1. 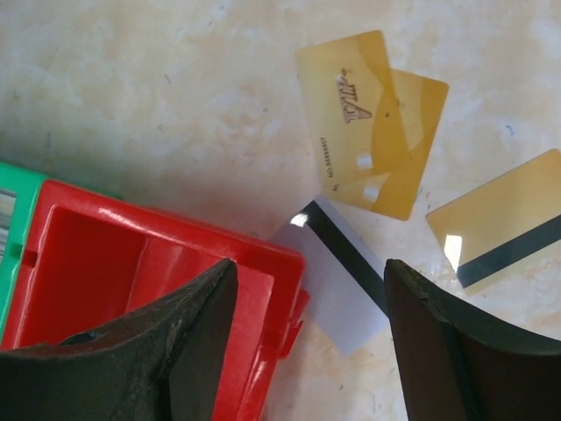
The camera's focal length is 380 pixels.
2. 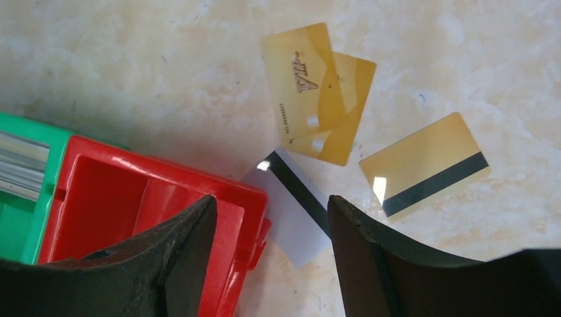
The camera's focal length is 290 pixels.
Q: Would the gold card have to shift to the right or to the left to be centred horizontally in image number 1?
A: left
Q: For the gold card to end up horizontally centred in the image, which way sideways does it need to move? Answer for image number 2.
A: left
